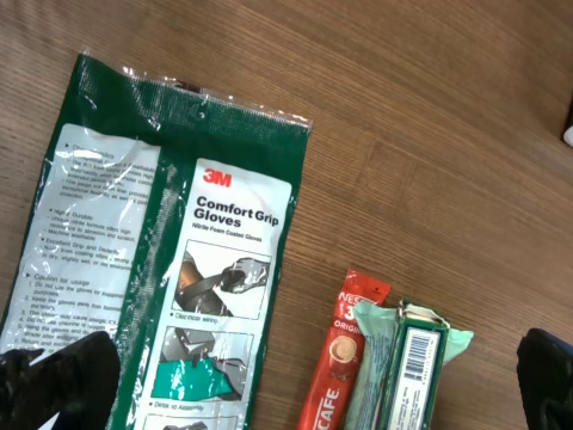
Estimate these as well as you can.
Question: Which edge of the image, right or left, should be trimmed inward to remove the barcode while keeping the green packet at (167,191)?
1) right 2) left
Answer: 1

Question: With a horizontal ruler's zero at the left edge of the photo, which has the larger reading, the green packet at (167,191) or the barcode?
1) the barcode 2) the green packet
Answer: 1

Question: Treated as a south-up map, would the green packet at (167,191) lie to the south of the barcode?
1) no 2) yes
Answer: 2

